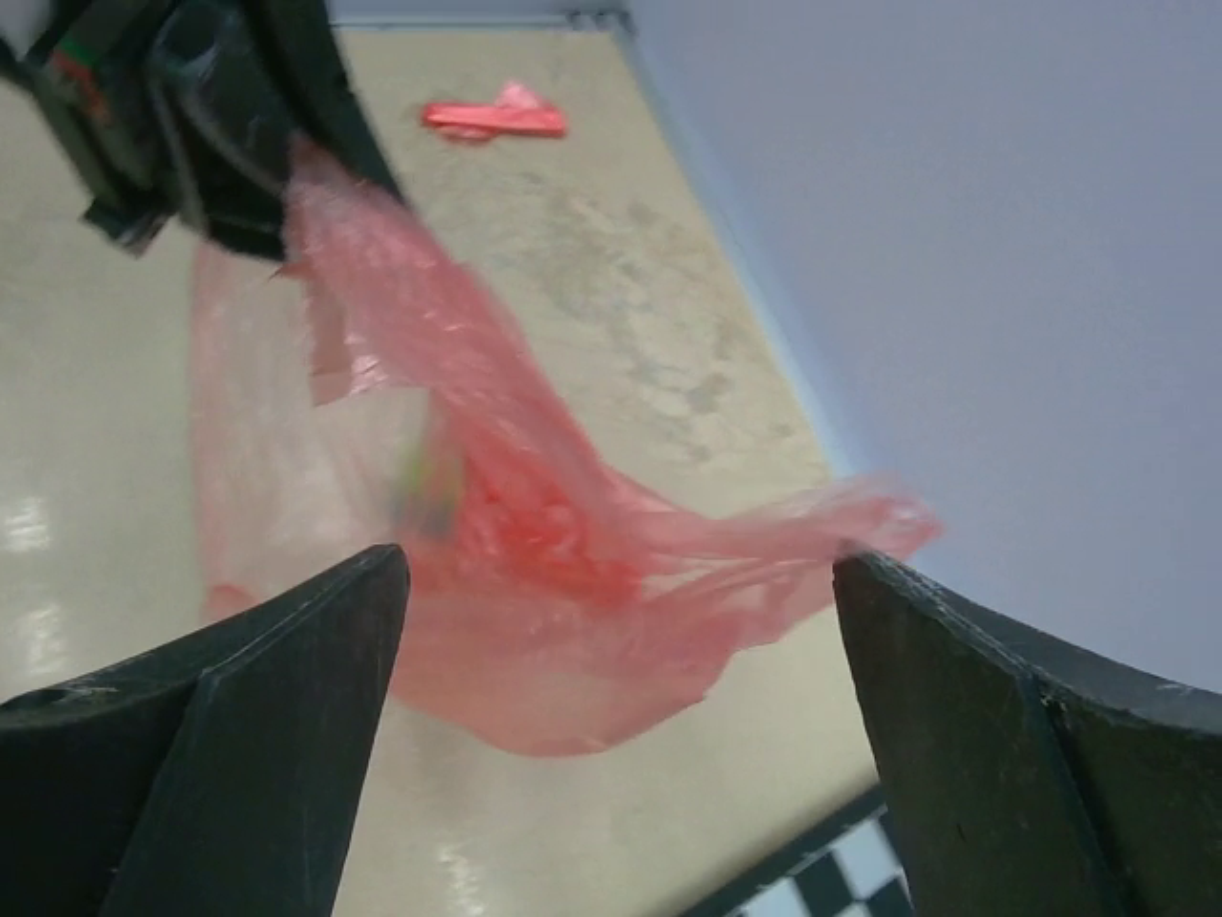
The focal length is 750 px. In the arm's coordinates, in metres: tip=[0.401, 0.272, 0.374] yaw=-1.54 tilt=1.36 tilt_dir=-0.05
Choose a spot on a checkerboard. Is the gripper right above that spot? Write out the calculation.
Checkerboard: pixel (842, 870)
Where the gripper would land: (419, 749)
Error right in the image ≈ 0.267 m
Error up in the image ≈ -0.064 m
Image right, in the arm's axes = (cos(yaw), sin(yaw)) = (cos(-1.54), sin(-1.54)) = (0.031, -1.000)
Image up, in the arm's axes = (-sin(yaw), cos(yaw)) = (1.000, 0.031)
Move = error right × image right + error up × image up = 0.267 × (0.031, -1.000) + (-0.064) × (1.000, 0.031) = (-0.056, -0.269) m
Target = tip + move = (0.401, 0.272) + (-0.056, -0.269) = (0.345, 0.003) m
Length of the move = √((-0.056)² + (-0.269)²) = 0.275 m
Lined up (within 0.02 m)? 0.275 ≥ 0.02, so no
